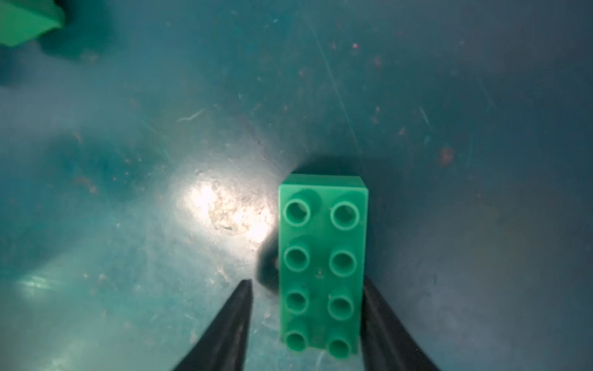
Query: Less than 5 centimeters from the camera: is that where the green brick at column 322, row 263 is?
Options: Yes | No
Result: No
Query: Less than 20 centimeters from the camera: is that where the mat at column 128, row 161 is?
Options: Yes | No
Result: Yes
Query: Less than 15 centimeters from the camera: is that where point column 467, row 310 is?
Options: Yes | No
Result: Yes
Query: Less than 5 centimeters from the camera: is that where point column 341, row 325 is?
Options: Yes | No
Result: No
